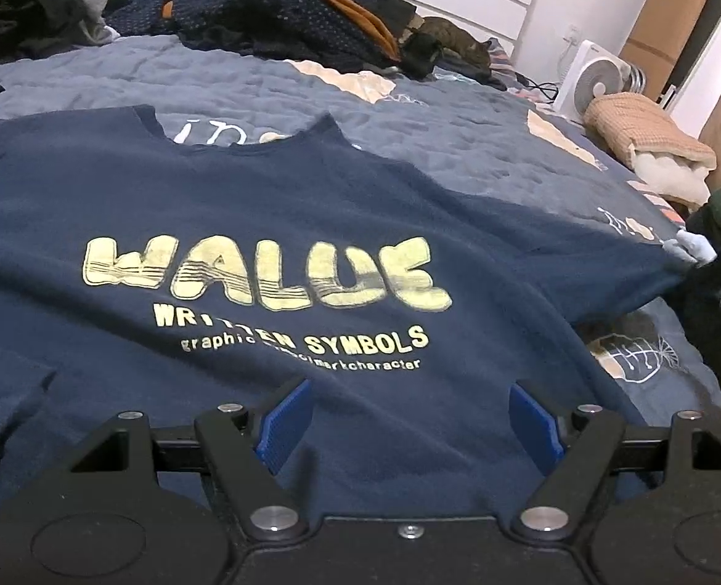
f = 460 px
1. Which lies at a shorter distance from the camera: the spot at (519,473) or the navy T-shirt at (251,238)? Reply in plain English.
Of the two, the spot at (519,473) and the navy T-shirt at (251,238), the one nearest the camera is the spot at (519,473).
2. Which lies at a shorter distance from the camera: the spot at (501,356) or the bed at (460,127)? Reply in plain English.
Of the two, the spot at (501,356) and the bed at (460,127), the one nearest the camera is the spot at (501,356).
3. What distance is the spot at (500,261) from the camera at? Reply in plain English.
The spot at (500,261) is at a depth of 0.340 meters.
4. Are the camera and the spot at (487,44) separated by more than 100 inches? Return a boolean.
false
